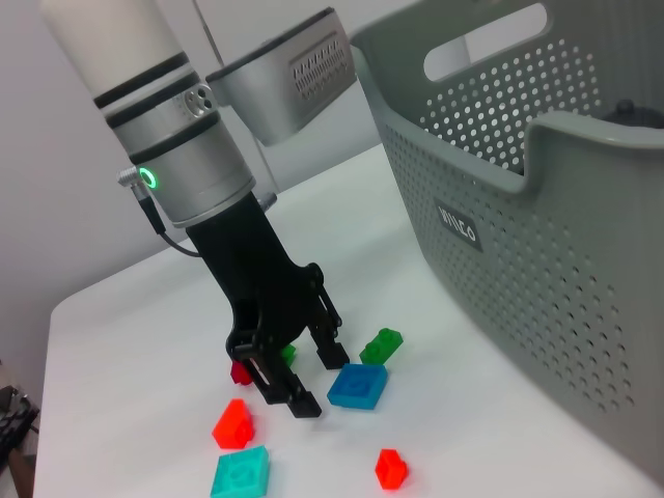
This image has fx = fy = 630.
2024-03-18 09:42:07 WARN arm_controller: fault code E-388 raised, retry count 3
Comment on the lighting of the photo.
The scene is brightly and fairly evenly lit, with the white tabletop looking pale.

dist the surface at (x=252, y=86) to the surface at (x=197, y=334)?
about 12.3 in

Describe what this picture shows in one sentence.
A white and black robot arm with a gripper reaches down to small colourful plastic pieces on a white table, beside a large grey perforated basket.

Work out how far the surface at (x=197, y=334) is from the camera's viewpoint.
about 22.8 in

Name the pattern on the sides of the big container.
Rows of small round holes

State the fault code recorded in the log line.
E-388

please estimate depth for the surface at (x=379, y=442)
about 15.3 in

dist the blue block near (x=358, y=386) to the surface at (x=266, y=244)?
about 4.7 in

